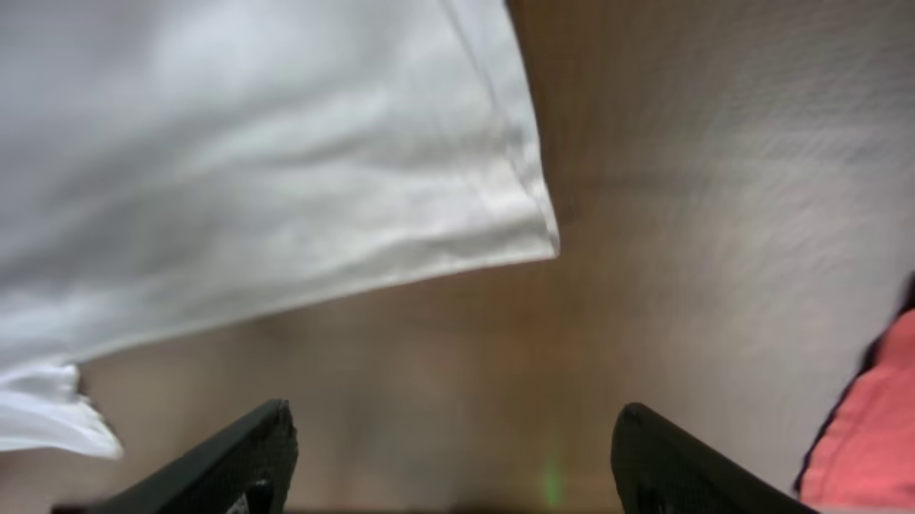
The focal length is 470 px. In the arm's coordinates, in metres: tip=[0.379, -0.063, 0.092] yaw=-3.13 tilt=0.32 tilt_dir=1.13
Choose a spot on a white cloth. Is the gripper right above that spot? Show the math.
White cloth: pixel (272, 152)
Spot straight below the gripper: (496, 169)
Gap right in the image ≈ -0.088 m
Gap up in the image ≈ -0.001 m
Image right, in the arm's axes = (cos(yaw), sin(yaw)) = (cos(-3.13), sin(-3.13)) = (-1.000, -0.012)
Image up, in the arm's axes = (-sin(yaw), cos(yaw)) = (0.012, -1.000)
Move = gap right × image right + gap up × image up = -0.088 × (-1.000, -0.012) + (-0.001) × (0.012, -1.000) = (0.088, 0.002) m
Target = tip + move = (0.379, -0.063) + (0.088, 0.002) = (0.467, -0.061) m
Length of the move = √(0.088² + 0.002²) = 0.088 m
Lined up (within 0.02 m)? 0.088 ≥ 0.02, so no
